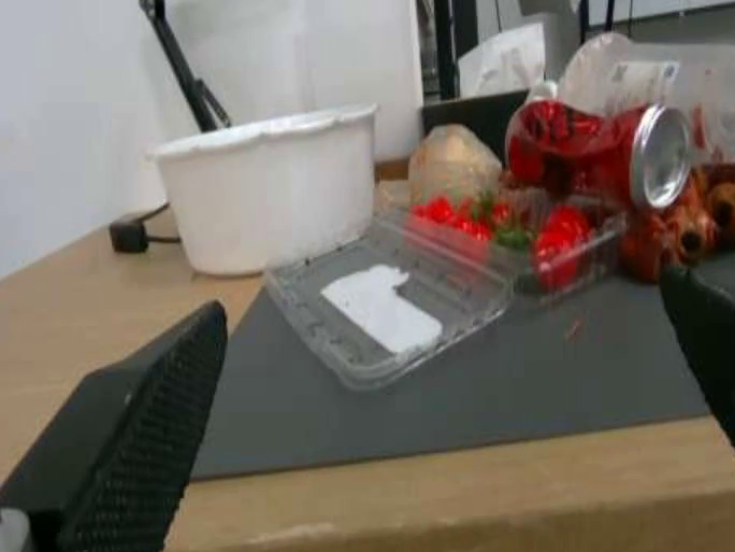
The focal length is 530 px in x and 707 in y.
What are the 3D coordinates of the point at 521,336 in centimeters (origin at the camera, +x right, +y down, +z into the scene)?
(8.9, 2.6, 29.7)

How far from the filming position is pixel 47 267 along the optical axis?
0.626 m

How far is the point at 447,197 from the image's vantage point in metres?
0.508

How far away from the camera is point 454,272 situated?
0.352 metres

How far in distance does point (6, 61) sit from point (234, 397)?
0.785m

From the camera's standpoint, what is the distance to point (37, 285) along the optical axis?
561mm

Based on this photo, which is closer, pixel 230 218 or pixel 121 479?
pixel 121 479

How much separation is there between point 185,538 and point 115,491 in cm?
14.0

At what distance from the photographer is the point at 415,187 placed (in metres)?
0.545

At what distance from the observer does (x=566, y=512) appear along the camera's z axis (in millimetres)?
186

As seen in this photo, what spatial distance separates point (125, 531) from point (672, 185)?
1.119 feet

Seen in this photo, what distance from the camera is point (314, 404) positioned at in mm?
272

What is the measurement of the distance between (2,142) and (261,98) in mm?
426

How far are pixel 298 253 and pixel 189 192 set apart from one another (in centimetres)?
10.1

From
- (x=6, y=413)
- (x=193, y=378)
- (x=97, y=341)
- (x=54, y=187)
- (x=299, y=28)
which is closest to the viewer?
(x=193, y=378)

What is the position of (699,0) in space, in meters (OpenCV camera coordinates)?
(1.552, -0.964, 2.321)

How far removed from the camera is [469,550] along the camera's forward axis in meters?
0.191

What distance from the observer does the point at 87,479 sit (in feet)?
0.256

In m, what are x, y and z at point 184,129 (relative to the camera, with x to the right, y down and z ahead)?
(-0.287, -0.173, 0.841)

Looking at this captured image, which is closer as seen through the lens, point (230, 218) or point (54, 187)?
point (230, 218)

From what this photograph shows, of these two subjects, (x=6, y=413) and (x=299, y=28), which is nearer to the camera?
(x=6, y=413)

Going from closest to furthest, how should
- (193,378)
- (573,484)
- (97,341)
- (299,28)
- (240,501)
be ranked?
1. (193,378)
2. (573,484)
3. (240,501)
4. (97,341)
5. (299,28)

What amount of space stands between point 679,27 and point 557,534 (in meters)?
3.138
